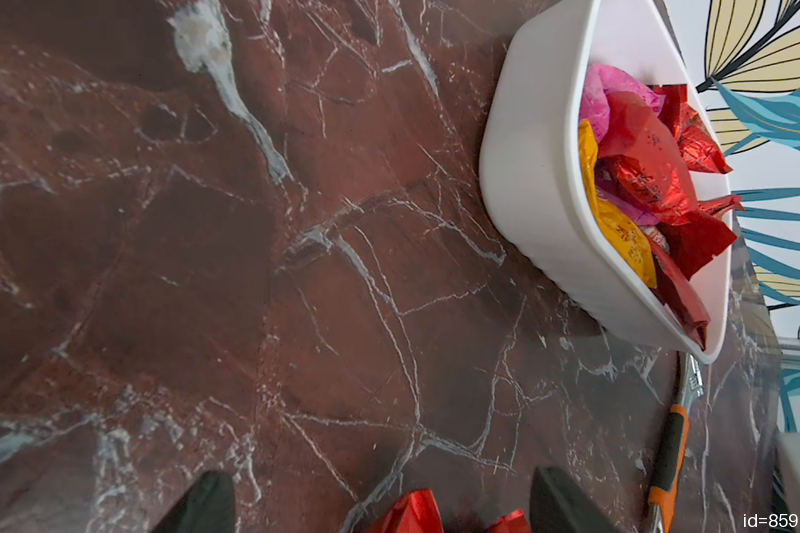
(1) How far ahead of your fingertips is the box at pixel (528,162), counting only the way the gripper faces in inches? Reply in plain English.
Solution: The approach-axis offset between the TCP and the box at pixel (528,162) is 5.9 inches.
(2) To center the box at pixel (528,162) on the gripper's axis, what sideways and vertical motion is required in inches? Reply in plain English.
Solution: For the TCP to aim directly at the box at pixel (528,162), the required in-plane correction is 2.8 inches right and 0.6 inches up.
